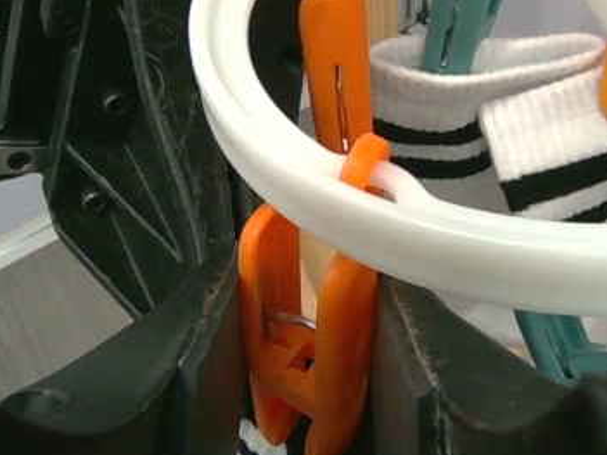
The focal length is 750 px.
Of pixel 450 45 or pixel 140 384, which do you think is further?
pixel 450 45

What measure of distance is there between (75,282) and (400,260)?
635 mm

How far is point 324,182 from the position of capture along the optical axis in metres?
0.102

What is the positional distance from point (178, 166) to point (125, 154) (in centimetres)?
3.3

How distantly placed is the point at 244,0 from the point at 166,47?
24 millimetres

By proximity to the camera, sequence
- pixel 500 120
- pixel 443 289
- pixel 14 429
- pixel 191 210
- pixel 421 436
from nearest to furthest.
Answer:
pixel 14 429
pixel 421 436
pixel 443 289
pixel 191 210
pixel 500 120

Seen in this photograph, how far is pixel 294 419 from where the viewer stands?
0.133m

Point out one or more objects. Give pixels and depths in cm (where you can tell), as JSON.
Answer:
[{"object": "hanger", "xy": [564, 256]}, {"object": "orange clip", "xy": [287, 308], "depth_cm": 12.8}]

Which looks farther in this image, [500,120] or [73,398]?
[500,120]

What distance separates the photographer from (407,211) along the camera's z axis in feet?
0.316

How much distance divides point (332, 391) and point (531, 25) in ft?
2.394

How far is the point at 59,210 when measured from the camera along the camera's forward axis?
193mm

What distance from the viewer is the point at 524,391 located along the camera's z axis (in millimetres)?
78

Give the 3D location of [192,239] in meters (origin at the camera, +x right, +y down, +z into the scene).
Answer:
(-0.024, 0.002, 0.165)

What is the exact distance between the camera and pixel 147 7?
0.153 metres

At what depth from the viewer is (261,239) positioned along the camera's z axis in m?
0.121

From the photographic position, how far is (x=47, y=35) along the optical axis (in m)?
0.172

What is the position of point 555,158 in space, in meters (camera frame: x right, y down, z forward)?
(0.071, -0.020, 0.208)
